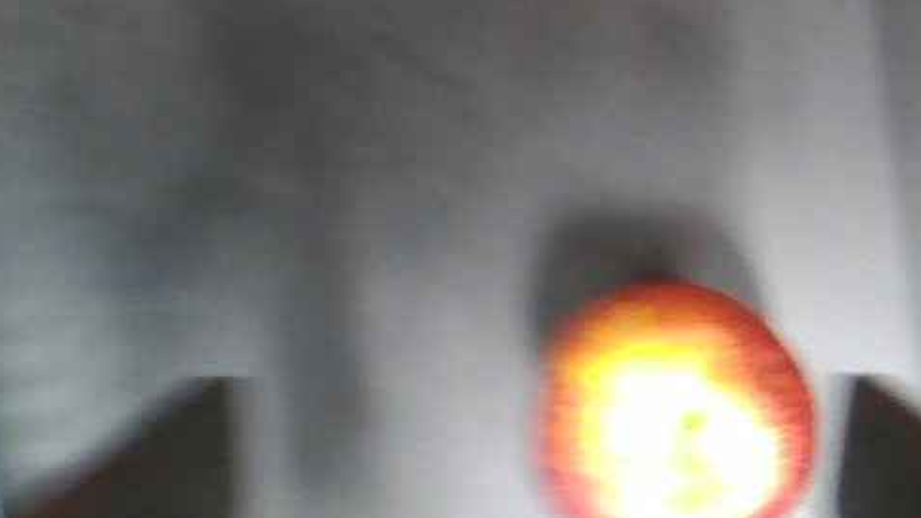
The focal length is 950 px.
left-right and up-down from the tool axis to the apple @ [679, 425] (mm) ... right 32 / down 45
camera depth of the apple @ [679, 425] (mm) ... 204
